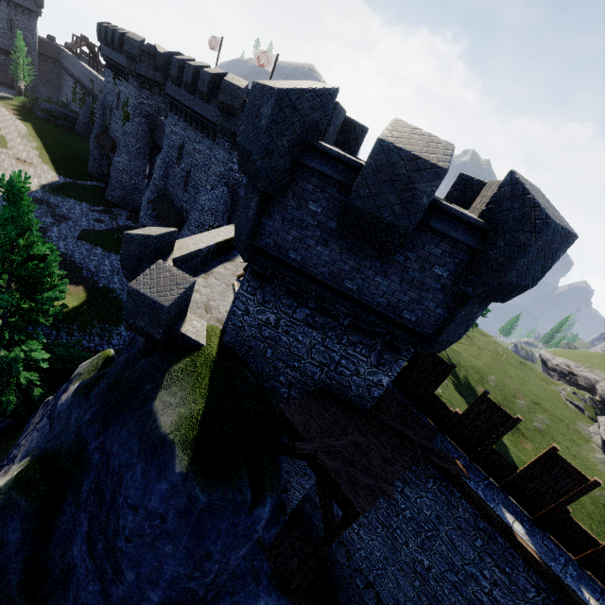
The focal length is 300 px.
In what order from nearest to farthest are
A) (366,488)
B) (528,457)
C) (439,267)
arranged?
1. (439,267)
2. (366,488)
3. (528,457)

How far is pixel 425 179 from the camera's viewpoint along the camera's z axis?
5340 mm

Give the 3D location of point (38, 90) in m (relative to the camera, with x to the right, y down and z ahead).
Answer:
(-54.81, -44.02, 62.75)

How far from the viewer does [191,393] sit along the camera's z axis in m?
8.18

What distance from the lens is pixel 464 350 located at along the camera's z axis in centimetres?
5138

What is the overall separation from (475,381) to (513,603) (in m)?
40.9

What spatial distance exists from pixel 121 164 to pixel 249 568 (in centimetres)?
4069

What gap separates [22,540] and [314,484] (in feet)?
30.3

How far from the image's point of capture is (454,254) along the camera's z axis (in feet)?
20.2

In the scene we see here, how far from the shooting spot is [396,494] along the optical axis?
9.84 meters

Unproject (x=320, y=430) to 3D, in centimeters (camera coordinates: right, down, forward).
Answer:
(47, 323, 763)

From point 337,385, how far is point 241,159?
642cm

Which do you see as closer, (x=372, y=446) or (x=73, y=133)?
(x=372, y=446)

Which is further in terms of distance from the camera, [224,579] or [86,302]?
[86,302]

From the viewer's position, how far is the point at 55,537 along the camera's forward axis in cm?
846

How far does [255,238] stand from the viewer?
286 inches

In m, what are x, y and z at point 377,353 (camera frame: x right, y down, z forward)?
(1.99, 1.34, 8.02)

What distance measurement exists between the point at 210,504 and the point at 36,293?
11.2 metres

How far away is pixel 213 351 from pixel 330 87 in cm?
725

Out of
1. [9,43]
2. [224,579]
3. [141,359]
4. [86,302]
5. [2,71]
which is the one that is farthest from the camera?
[2,71]

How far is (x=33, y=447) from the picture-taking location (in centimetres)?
1013

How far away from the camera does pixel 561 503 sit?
7.67 meters

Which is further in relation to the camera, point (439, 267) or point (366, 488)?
point (366, 488)
